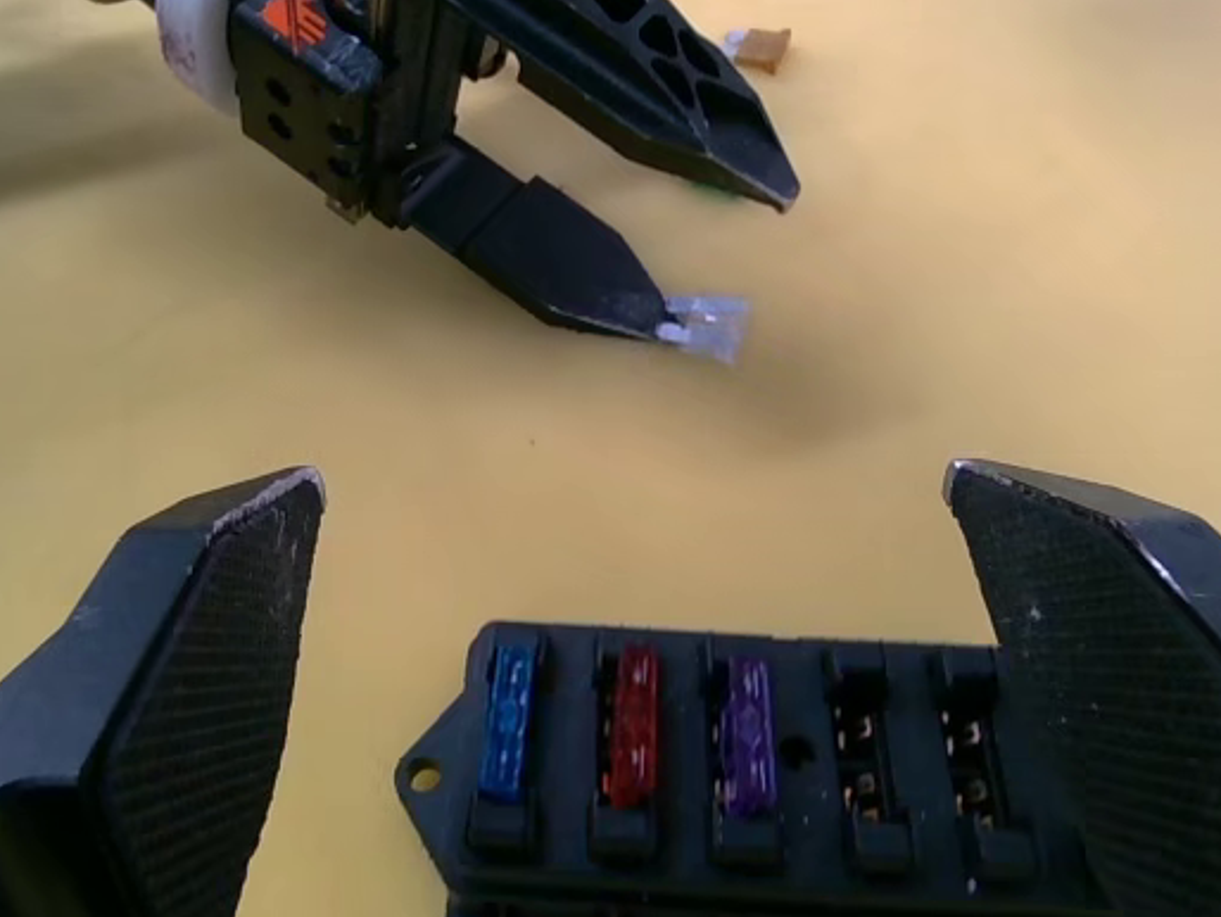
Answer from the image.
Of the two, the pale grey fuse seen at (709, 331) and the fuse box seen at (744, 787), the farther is the pale grey fuse.
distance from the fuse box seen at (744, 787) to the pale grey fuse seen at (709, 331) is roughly 11 cm
